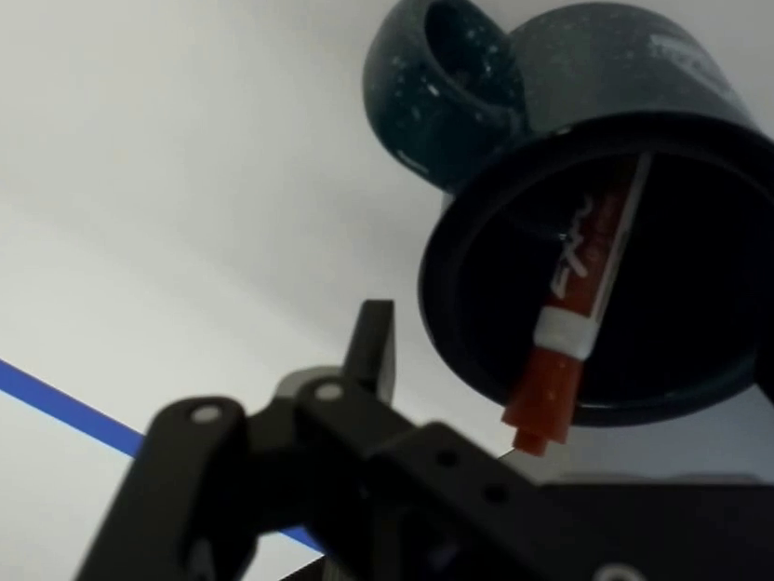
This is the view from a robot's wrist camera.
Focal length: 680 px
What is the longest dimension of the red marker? 80 mm.
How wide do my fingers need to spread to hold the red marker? 16 mm.
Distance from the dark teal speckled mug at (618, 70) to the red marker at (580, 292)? 62 mm.
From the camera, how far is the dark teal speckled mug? 174 mm.
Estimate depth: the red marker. 196 mm.
